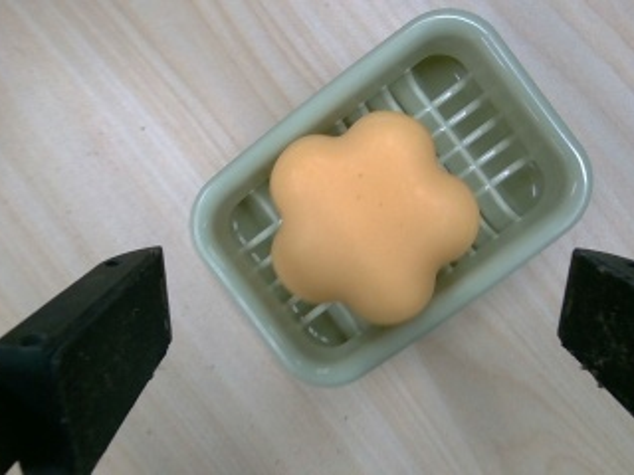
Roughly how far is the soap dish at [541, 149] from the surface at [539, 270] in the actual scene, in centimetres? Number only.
5.3
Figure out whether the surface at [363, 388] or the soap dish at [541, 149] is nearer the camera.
soap dish at [541, 149]
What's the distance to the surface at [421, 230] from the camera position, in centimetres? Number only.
12.2
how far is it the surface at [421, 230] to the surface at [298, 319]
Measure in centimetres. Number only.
6.1
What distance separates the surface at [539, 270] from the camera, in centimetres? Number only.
16.9
